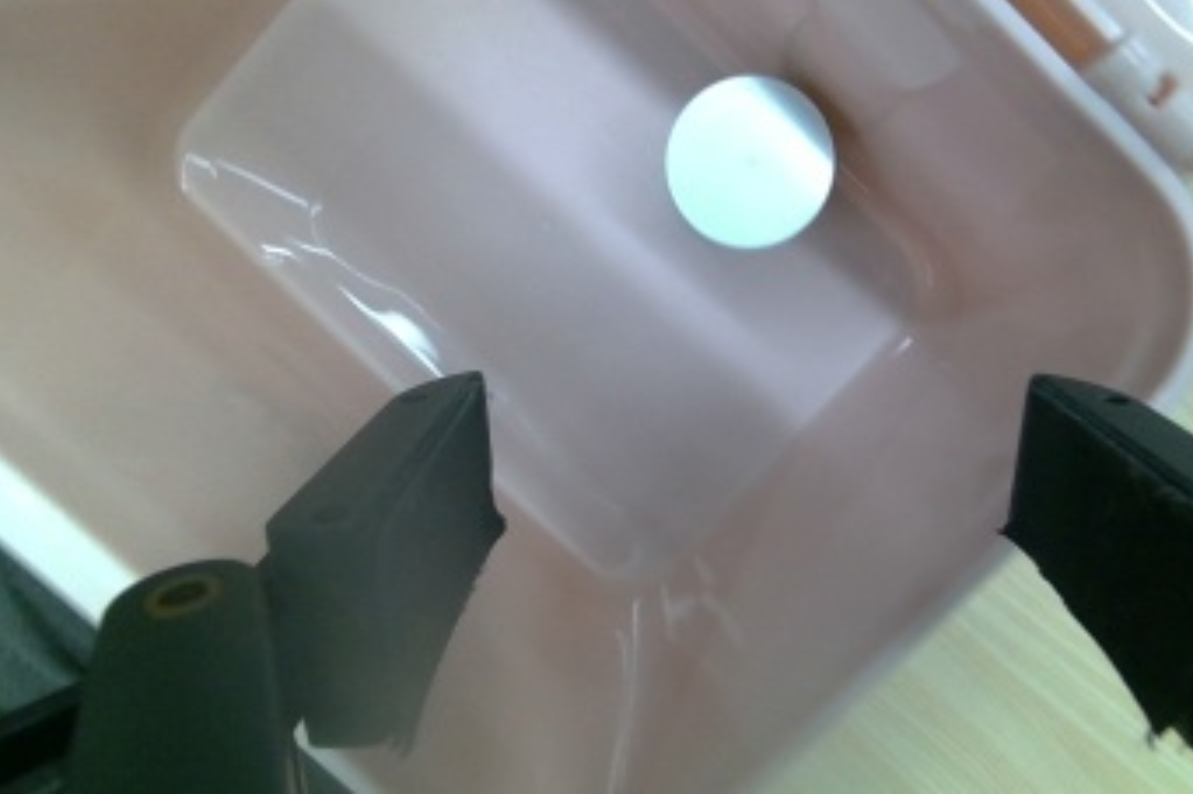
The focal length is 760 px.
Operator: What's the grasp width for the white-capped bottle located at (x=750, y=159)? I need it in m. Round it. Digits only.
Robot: 0.04
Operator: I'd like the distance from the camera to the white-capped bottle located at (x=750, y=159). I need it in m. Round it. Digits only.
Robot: 0.18
